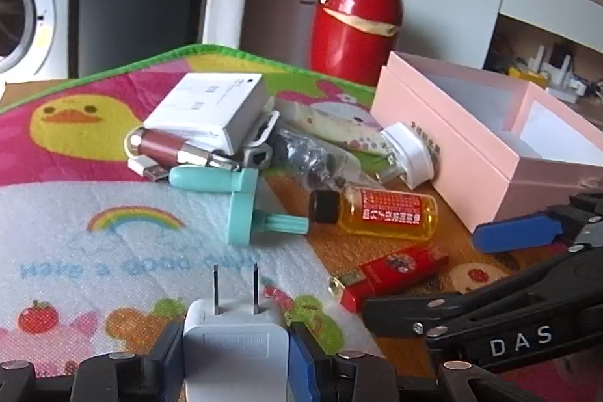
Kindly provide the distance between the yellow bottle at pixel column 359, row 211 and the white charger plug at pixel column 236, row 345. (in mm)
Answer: Approximately 172 millimeters.
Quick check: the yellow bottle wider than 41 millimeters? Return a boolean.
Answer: false
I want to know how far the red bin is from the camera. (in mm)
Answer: I'd say 1215 millimeters.
